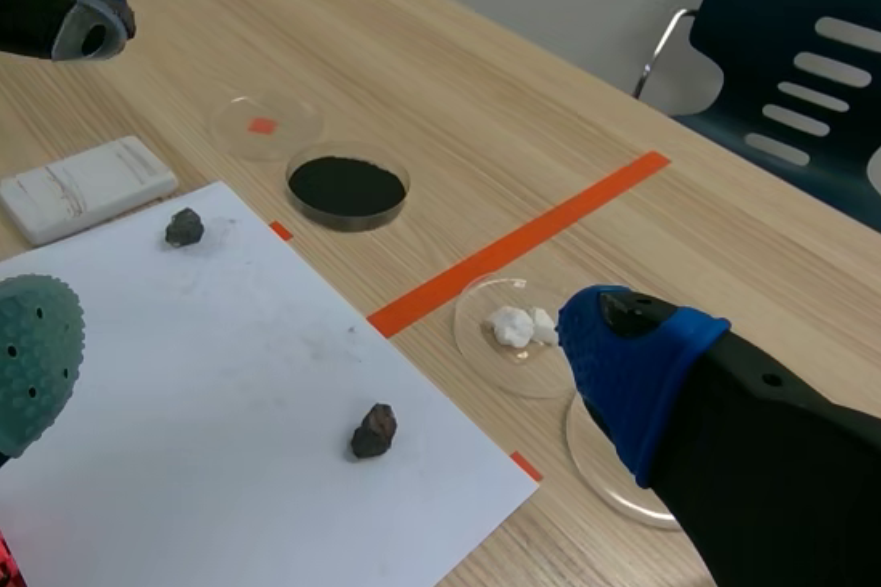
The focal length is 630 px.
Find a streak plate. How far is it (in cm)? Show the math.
Pixel: (85, 188)
Edges: (10, 216), (163, 163)
Size in pixels = √((163 − 10)² + (216 − 163)²) = 162 px
True size ≈ 10.4 cm
Depth = focal length × true size ÷ size in pixels = 630 × 10.4 ÷ 162 = 40.4 cm
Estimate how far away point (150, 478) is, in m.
0.305
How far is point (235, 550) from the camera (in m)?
0.287
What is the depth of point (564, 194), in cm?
49.0
